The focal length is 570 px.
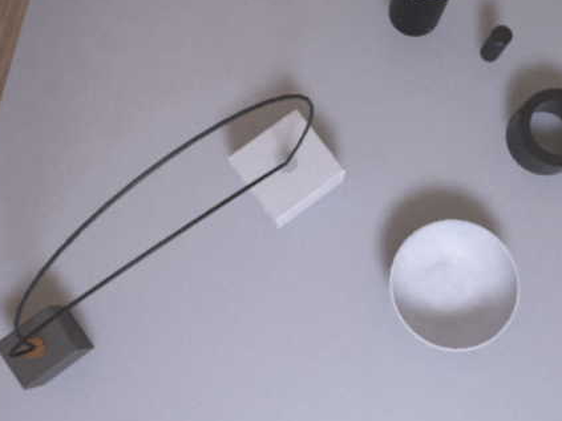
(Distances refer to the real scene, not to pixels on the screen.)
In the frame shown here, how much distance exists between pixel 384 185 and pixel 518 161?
0.612 ft

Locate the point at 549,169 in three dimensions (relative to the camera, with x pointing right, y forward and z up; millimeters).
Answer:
(354, 727, 54)

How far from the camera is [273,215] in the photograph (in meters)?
0.699

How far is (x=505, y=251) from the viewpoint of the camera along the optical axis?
0.689 m

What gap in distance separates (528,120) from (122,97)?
0.548m

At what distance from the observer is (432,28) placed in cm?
78.7

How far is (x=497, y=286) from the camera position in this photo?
2.336 feet

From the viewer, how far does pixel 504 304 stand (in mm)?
697

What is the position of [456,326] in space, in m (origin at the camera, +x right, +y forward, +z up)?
(0.226, 0.715, -0.149)

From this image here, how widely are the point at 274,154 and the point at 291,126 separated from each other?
0.139ft

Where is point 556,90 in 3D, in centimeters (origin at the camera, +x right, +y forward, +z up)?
(36.4, 72.8, 15.8)

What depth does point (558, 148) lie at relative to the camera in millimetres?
763

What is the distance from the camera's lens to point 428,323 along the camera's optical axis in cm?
71.6

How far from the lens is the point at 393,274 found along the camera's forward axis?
704 mm

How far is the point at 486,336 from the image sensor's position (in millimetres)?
682
